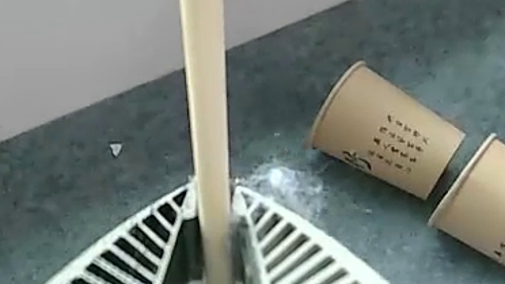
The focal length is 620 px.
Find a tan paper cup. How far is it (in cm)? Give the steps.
Position in the image: (369, 125)
Edge pixels: (327, 99), (444, 169)
Size in pixels = sqrt((444 - 327)**2 + (169 - 99)**2) = 136 px
True size ~ 8.9 cm
Distance = focal length * true size / size in pixels = 620 * 8.9 / 136 = 40.6 cm
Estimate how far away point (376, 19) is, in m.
0.562
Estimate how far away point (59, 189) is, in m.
0.462
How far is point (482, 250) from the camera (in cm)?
39.3
